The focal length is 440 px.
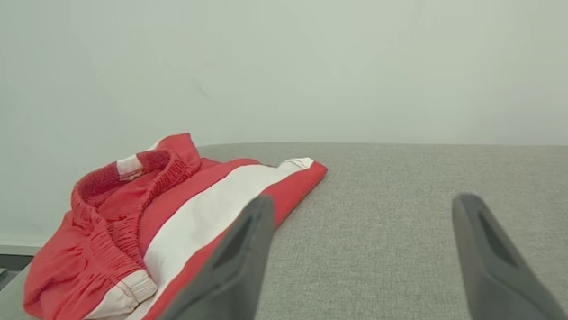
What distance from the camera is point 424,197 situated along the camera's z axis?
0.349m

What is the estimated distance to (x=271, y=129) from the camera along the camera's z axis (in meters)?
0.673

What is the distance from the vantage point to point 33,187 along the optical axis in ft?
2.655

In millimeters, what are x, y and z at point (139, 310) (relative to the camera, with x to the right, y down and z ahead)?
(-86, 91, 272)

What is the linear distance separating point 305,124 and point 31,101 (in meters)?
0.432

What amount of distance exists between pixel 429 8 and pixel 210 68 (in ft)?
1.045

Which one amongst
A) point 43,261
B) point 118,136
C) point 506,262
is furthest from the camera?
point 118,136

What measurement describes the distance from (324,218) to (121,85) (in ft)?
1.563

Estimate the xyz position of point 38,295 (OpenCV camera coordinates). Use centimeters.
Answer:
(-15.7, 8.8, 29.9)

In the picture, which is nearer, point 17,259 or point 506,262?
point 506,262

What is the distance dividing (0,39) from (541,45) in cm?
77.7

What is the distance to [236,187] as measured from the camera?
36.0 centimetres

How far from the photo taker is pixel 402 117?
0.620 meters

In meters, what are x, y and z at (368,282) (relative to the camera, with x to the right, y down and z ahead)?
(0.055, 0.079, 0.269)

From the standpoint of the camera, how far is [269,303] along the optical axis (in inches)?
10.56

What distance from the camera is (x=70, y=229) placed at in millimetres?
359

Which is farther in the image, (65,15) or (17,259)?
(17,259)

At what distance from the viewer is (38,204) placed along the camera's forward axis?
821 millimetres

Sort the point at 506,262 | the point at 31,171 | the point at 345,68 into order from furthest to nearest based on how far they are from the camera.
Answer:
the point at 31,171 → the point at 345,68 → the point at 506,262

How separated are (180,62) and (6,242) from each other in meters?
0.511

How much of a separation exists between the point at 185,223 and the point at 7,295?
0.141m

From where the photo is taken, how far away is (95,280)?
265 mm

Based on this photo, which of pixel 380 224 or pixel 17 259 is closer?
pixel 380 224
